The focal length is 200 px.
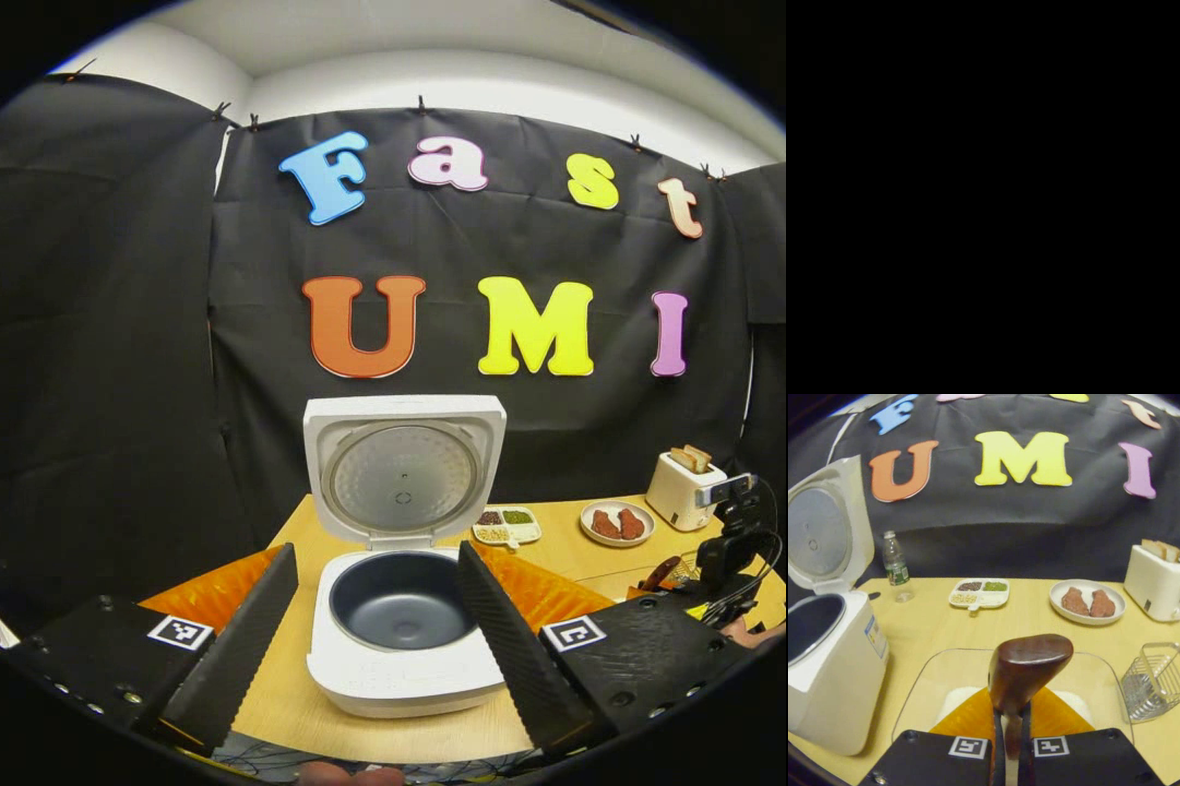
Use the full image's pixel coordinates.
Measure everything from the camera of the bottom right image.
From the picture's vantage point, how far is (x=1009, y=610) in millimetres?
482

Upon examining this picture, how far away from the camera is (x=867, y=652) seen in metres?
0.240

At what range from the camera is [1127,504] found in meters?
0.560

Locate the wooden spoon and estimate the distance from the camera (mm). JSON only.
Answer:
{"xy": [1024, 670], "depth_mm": 66}

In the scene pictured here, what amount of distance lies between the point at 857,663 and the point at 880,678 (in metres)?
0.066

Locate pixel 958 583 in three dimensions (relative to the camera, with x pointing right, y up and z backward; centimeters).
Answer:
(-7.9, 2.4, -61.6)

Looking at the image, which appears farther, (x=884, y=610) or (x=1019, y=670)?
(x=884, y=610)

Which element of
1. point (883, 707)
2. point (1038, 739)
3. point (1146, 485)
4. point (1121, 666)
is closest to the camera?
point (1038, 739)

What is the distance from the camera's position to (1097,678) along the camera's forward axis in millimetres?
251

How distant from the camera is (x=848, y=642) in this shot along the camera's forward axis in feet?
0.656

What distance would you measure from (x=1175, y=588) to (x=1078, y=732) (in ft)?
1.524

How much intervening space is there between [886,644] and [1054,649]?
0.319 meters

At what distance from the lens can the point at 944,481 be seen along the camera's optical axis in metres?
0.632

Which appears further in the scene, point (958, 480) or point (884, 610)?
point (958, 480)

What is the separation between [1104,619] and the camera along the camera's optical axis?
0.370 m

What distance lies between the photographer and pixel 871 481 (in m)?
0.625

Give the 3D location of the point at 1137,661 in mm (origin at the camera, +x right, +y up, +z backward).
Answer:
(212, -111, -200)

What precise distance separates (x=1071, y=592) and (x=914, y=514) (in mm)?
642
